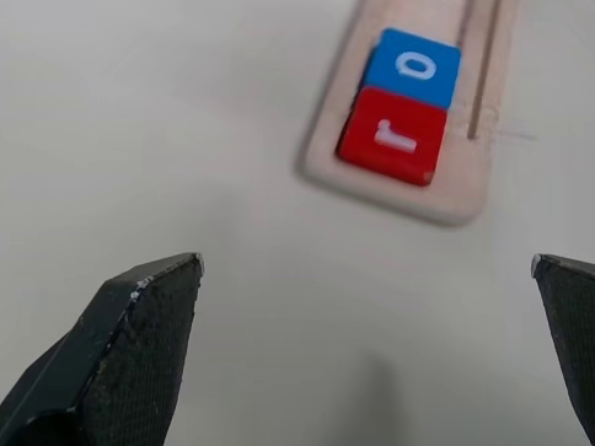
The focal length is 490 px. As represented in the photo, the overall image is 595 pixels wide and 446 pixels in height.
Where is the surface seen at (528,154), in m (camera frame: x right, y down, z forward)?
(0.079, -0.024, 0.163)

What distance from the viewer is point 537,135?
16.7 centimetres

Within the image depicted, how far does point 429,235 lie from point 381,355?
0.041 meters

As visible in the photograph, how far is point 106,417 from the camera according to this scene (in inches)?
2.46

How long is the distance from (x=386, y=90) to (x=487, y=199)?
5.2 cm

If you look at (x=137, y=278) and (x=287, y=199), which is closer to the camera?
(x=137, y=278)

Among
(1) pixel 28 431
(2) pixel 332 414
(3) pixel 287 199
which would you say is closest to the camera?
(1) pixel 28 431

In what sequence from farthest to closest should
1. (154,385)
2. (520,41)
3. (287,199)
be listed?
(520,41)
(287,199)
(154,385)

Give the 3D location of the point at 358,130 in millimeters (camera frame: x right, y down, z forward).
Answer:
(20, -30, 160)

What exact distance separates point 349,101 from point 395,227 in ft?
0.163

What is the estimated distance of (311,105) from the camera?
0.542ft

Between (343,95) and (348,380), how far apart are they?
0.096m

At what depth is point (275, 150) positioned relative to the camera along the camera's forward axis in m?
0.156

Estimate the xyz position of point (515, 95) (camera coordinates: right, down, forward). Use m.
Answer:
(0.080, -0.047, 0.175)

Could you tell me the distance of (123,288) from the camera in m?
0.075

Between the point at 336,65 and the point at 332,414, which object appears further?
the point at 336,65

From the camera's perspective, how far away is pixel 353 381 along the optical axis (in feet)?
0.410

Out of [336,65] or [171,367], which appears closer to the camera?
[171,367]

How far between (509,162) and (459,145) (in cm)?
1.8

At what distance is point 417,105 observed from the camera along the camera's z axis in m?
0.168

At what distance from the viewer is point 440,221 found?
15.0 cm

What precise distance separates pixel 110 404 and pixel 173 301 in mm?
25

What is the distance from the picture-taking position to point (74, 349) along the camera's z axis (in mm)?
64
